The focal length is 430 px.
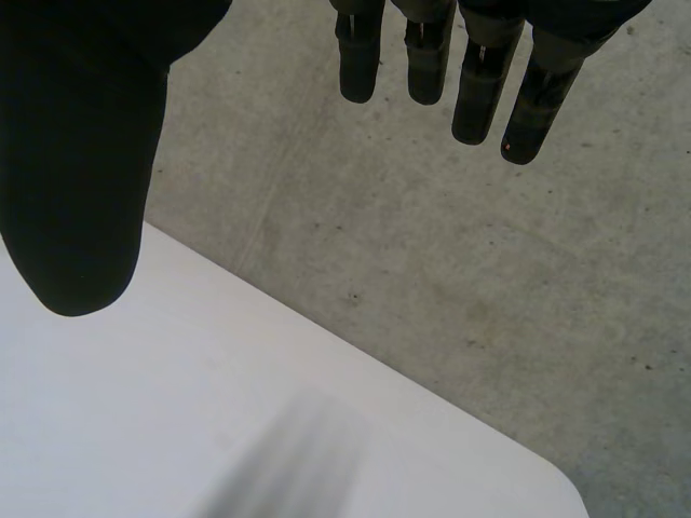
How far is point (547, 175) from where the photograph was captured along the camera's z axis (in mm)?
618

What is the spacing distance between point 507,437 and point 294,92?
0.666m

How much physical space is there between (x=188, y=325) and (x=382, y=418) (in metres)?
0.287

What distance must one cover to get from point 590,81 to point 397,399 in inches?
20.84

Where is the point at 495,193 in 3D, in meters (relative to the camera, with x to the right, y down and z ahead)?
(0.231, -0.093, 0.640)

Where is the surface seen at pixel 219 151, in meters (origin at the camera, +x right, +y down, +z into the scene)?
(-0.213, -0.182, 0.742)

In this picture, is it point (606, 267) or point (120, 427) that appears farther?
point (606, 267)

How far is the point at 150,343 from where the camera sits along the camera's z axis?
48.9 cm

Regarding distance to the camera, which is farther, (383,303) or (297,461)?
(383,303)

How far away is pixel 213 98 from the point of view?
72.9 centimetres

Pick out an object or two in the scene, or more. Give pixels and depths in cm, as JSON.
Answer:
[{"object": "concrete wall", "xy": [454, 280], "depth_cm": 67.6}]

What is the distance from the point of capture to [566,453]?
67.5cm

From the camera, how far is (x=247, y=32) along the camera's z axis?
69.5cm

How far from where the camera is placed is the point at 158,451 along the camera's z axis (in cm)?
36.4

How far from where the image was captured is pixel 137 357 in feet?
1.500

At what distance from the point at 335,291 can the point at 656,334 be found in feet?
1.601

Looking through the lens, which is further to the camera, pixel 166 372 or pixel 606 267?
pixel 606 267

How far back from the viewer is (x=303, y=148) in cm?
70.3
